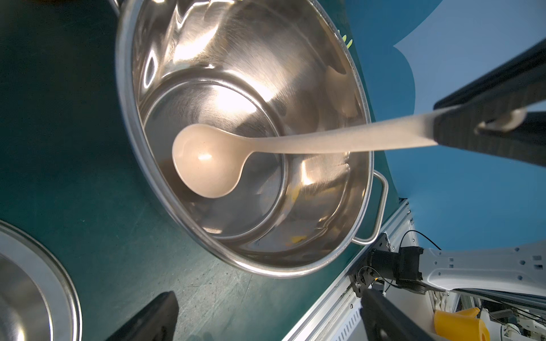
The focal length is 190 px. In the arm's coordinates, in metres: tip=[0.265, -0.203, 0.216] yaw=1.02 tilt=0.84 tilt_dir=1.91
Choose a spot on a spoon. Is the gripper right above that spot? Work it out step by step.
Spoon: at (211, 153)
Spot straight below the gripper: (246, 275)
Error right in the picture ≈ 0.008 m, after correcting for the viewing angle (in raw pixels, the point is left of the landing spot)
Error up in the picture ≈ 0.098 m
Picture right, in the arm's axes = (cos(yaw), sin(yaw)) = (cos(1.02), sin(1.02)) = (0.523, 0.852)
Picture up, in the arm's axes = (-sin(yaw), cos(yaw)) = (-0.852, 0.523)
Move = error right × picture right + error up × picture up = 0.008 × (0.523, 0.852) + 0.098 × (-0.852, 0.523) = (-0.079, 0.058) m
Goal = tip + move = (0.265, -0.203) + (-0.079, 0.058) = (0.186, -0.145) m
Distance to move = √((-0.079)² + 0.058²) = 0.098 m
Lined up (within 0.02 m)? 0.098 ≥ 0.02, so no
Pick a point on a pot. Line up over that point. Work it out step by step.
Pot: at (247, 68)
Spot straight below the gripper: (246, 275)
Error right in the picture ≈ 0.062 m
Error up in the picture ≈ 0.233 m
Picture right, in the arm's axes = (cos(yaw), sin(yaw)) = (cos(1.02), sin(1.02)) = (0.523, 0.852)
Picture up, in the arm's axes = (-sin(yaw), cos(yaw)) = (-0.852, 0.523)
Move = error right × picture right + error up × picture up = 0.062 × (0.523, 0.852) + 0.233 × (-0.852, 0.523) = (-0.166, 0.175) m
Goal = tip + move = (0.265, -0.203) + (-0.166, 0.175) = (0.099, -0.028) m
Distance to move = √((-0.166)² + 0.175²) = 0.241 m
Already lined up (within 0.02 m)? 0.241 ≥ 0.02, so no
